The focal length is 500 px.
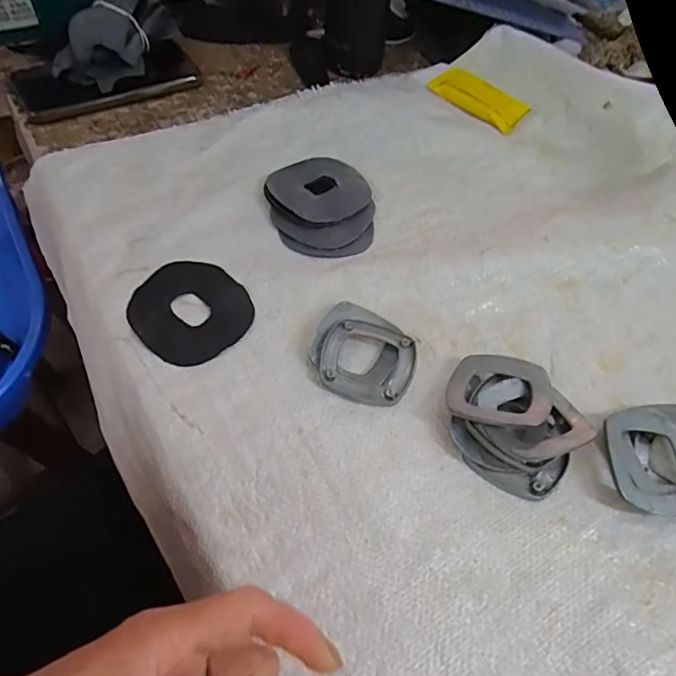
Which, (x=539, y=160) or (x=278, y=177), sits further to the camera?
(x=539, y=160)

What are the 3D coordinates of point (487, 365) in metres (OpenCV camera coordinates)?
(0.099, 0.018, 0.333)

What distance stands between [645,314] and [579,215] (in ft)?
0.337

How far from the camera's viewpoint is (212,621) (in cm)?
18.6

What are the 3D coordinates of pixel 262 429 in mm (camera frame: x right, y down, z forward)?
(-47, 57, 311)

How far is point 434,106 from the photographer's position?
51.2 centimetres

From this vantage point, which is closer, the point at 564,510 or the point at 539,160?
the point at 564,510

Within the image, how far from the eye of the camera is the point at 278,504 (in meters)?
0.288

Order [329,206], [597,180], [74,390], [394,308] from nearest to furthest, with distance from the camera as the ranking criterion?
[394,308], [329,206], [597,180], [74,390]

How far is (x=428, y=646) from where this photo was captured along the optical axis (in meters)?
0.257

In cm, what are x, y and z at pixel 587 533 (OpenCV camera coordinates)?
(14.6, 11.4, 29.5)

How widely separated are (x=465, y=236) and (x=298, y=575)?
286 millimetres

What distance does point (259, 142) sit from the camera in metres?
0.462

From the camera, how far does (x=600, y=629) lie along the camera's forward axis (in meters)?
0.267

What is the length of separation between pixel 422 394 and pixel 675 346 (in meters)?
0.202

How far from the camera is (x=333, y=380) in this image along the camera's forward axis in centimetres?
33.1

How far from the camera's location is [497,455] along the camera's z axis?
306 millimetres

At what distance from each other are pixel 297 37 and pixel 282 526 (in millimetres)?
555

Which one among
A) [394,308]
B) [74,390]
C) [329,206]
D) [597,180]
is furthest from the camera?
[74,390]

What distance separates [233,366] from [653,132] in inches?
17.98

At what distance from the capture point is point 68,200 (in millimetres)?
407

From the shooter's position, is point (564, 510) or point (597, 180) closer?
point (564, 510)

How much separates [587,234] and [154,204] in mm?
352
